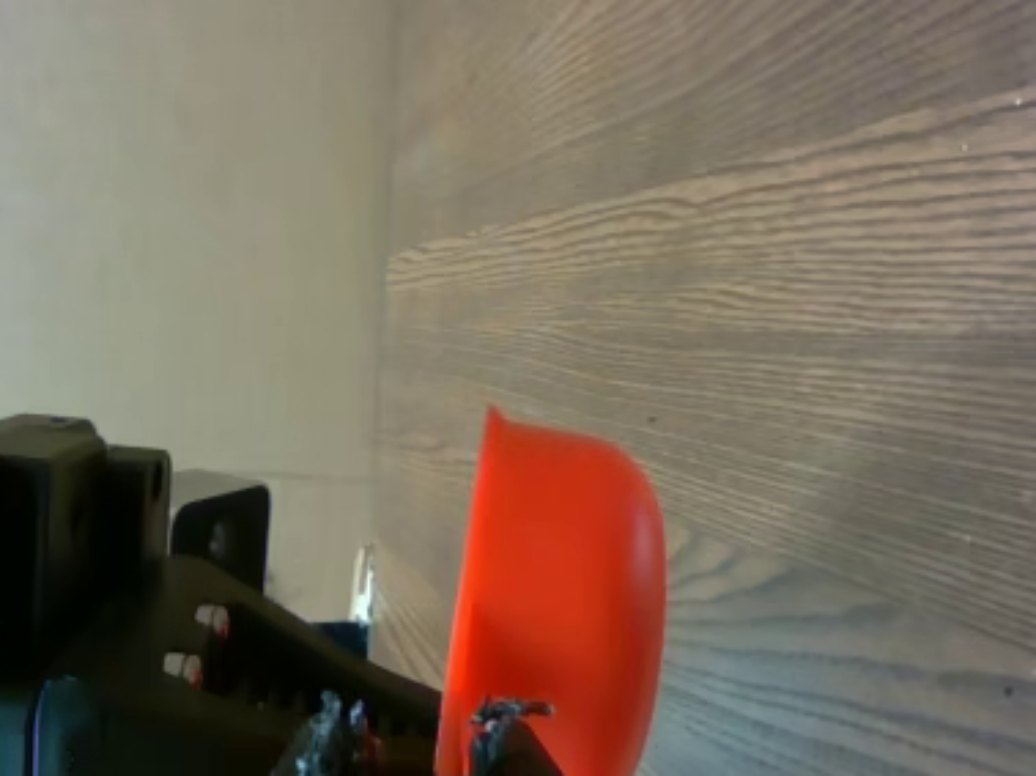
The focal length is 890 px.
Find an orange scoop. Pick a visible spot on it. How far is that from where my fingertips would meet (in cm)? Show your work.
Where the fingertips would meet: pixel (434, 761), depth ≈ 9.5 cm
Orange scoop: pixel (557, 634), depth ≈ 11.6 cm
Forward = object depth − fingertip depth = 11.6 − 9.5 = 2.1 cm
Right of the fingertips ≈ 1.6 cm
Down from the fingertips ≈ -0.9 cm
Straight-line distance = √(forward² + right² + down²) = √(2.1² + 1.6² + (-0.9)²) = 2.8 cm
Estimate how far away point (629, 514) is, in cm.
12.3
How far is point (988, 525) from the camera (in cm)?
26.7
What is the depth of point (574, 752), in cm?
11.5
